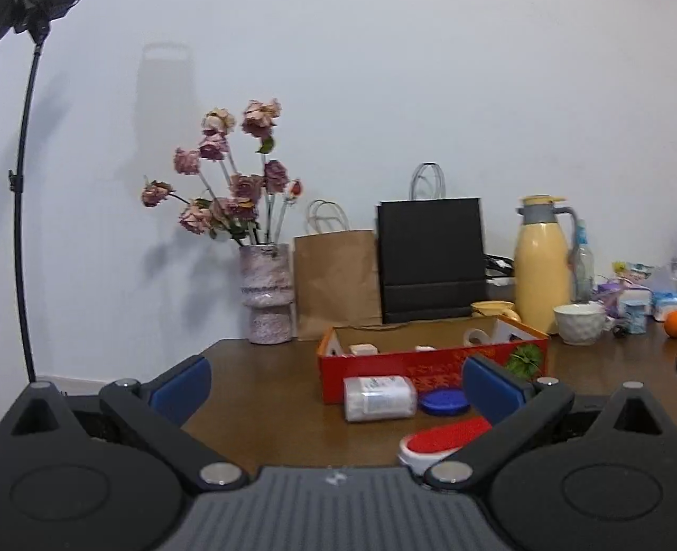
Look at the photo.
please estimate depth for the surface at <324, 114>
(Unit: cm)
Roughly 101.0 centimeters.
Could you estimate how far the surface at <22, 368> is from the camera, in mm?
That's 1067 millimeters.
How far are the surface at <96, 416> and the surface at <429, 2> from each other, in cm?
Around 130.4 centimeters.
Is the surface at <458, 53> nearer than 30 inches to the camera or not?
No
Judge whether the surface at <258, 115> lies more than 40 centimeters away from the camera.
Yes
